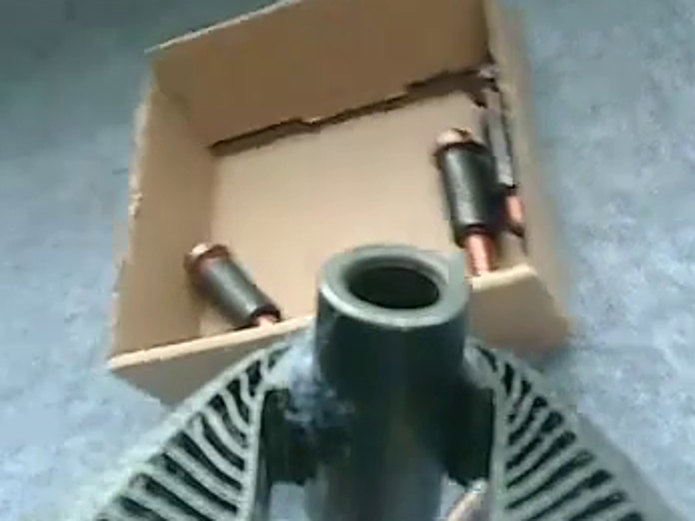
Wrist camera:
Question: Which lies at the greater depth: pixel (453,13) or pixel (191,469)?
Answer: pixel (453,13)

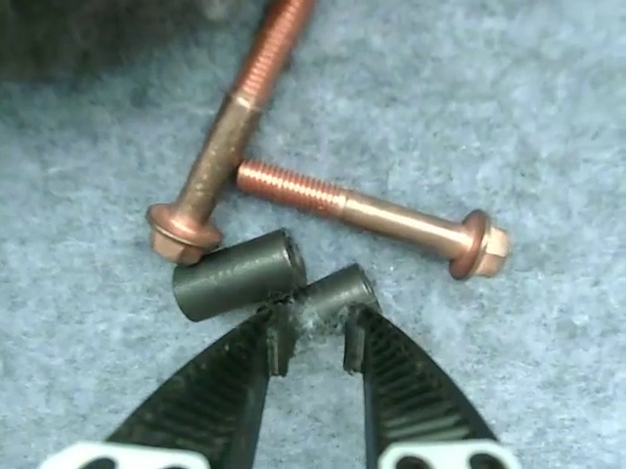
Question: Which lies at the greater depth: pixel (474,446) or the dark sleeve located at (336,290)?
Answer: the dark sleeve located at (336,290)

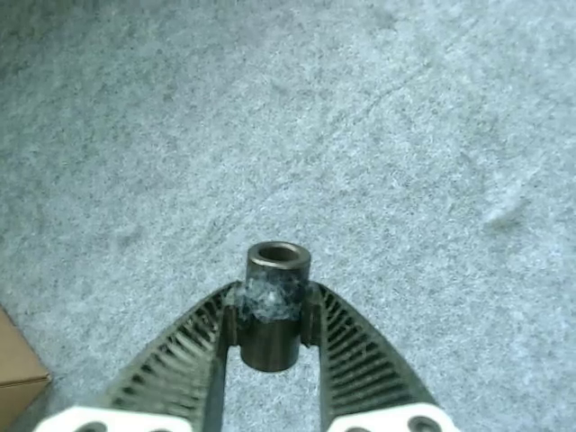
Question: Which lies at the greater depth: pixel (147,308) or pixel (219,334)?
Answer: pixel (147,308)

